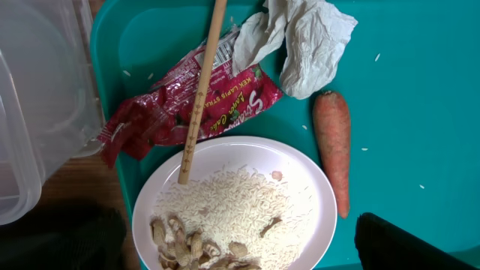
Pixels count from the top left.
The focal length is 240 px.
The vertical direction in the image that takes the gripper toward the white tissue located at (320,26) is up.
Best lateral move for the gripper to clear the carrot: left.
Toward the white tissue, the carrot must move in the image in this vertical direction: up.
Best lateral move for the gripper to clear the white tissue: left.
